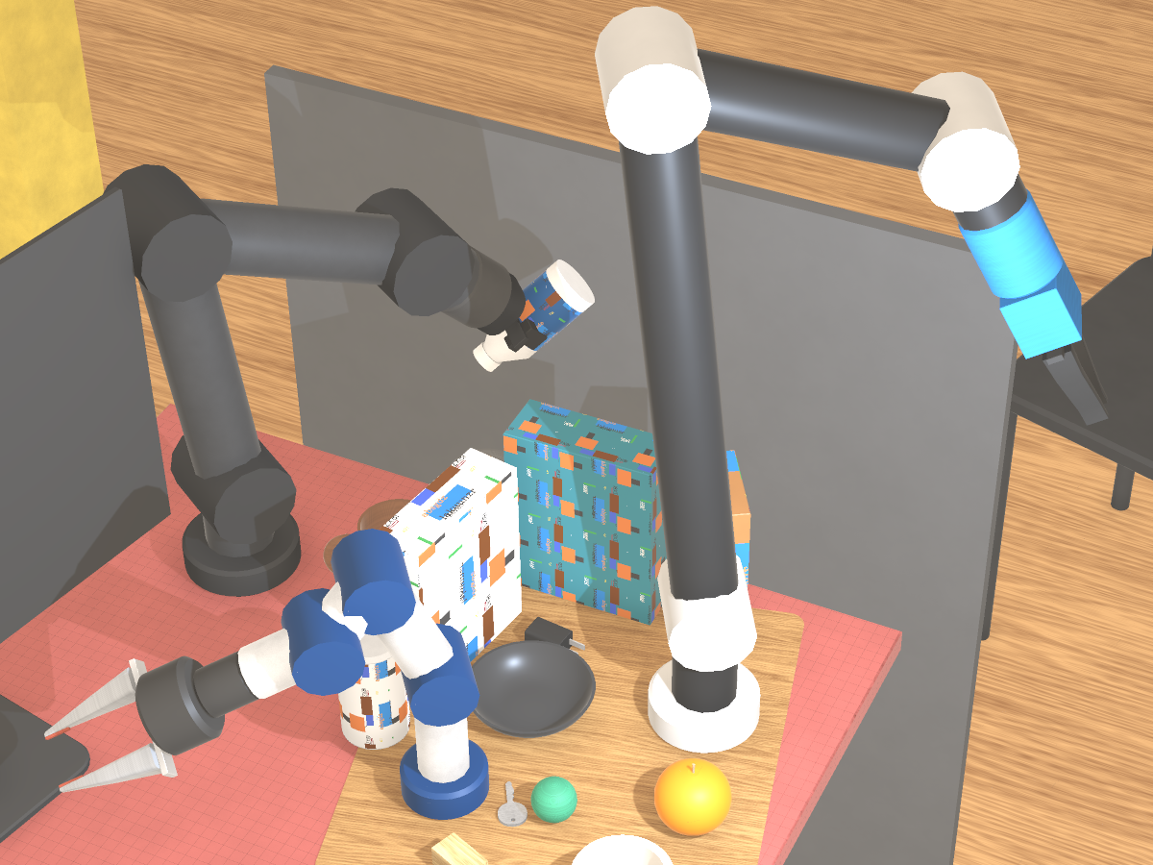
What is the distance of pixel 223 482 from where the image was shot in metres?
2.464

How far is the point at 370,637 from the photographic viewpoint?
232.4cm

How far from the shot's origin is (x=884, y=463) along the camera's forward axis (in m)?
2.742

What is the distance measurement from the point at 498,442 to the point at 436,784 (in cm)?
76.6

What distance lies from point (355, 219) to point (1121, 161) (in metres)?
2.518

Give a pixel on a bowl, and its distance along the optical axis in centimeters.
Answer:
(532, 688), 243.6 centimeters

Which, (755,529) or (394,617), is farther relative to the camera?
(755,529)

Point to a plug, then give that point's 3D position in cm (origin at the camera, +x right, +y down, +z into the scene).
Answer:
(551,633), at (-2.5, 19.9, 247.0)

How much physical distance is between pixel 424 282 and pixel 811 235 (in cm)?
42.9

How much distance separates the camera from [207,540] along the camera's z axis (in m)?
2.562

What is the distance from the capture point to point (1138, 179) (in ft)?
14.929

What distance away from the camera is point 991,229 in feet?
6.833

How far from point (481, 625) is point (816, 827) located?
2.788 feet

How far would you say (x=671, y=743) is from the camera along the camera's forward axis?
2.375 meters

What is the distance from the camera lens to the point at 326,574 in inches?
101.39

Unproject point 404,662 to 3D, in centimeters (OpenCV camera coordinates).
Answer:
(-15.2, 20.3, 219.8)

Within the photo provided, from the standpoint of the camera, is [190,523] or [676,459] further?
[190,523]

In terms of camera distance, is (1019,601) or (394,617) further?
(1019,601)

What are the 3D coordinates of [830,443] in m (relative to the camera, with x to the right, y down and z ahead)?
(0.281, 0.012, 2.760)
